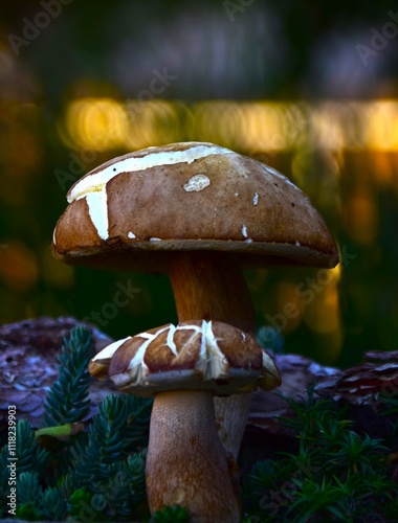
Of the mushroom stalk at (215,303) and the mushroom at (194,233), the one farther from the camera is the mushroom stalk.
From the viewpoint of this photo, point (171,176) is 28.0 centimeters away.
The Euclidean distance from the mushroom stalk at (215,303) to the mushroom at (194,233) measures 4.8 centimeters.
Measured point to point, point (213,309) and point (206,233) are 4.9 centimeters apart.
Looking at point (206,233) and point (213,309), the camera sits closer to point (206,233).
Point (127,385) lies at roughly 25.9 centimeters from the camera.
